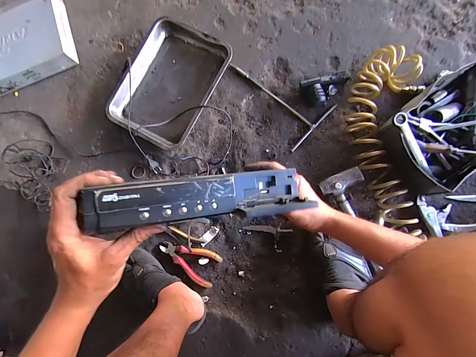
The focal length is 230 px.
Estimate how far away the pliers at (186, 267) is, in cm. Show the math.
Edge pixels: (165, 241), (220, 262)
Actual span across the view ≈ 16.4 cm
Span in the image = √((220 − 165)² + (262 − 241)²) = 59 px
Depth = focal length × actual span ÷ span in the image = 230 × 16.4 ÷ 59 = 63.9 cm
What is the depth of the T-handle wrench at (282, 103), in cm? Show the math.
Edge pixels: (229, 64), (336, 106)
Actual span across the view ≈ 33.1 cm
Span in the image = √((336 − 229)² + (106 − 64)²) = 115 px
Depth = focal length × actual span ÷ span in the image = 230 × 33.1 ÷ 115 = 66.2 cm
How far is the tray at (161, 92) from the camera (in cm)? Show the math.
Edge pixels: (197, 29), (137, 136)
Actual span across the view ≈ 36.3 cm
Span in the image = √((197 − 137)² + (136 − 29)²) = 123 px
Depth = focal length × actual span ÷ span in the image = 230 × 36.3 ÷ 123 = 67.9 cm
